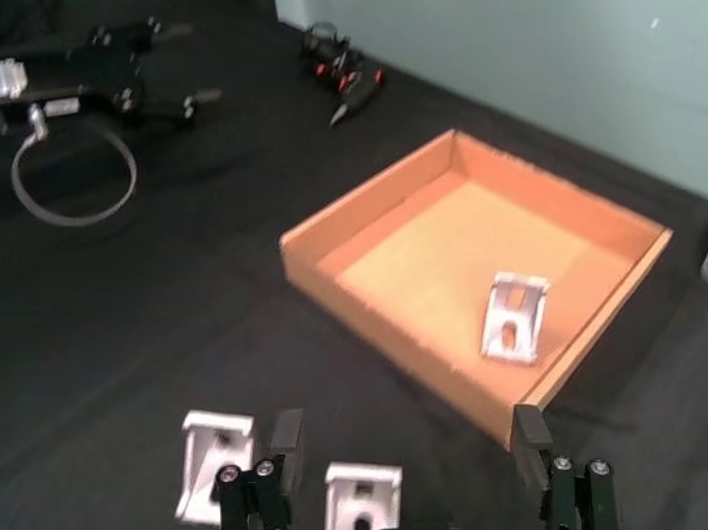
**Question:** Which is closest to the camera between the spot at pixel (185, 227) and the spot at pixel (137, 311)?
**Answer:** spot at pixel (137, 311)

**Question:** Looking at this photo, is the spot at pixel (544, 363) farther from the camera than the spot at pixel (250, 159)? True or false?
**Answer:** False.

**Question:** camera to the spot at pixel (98, 393) distance pls
In cm, please. A rough figure will do. Leave out the unit.
**Answer:** 33

**Question:** What is the depth value of the spot at pixel (7, 64)? In cm, please. A rough figure will do. Leave out the unit.
**Answer:** 36

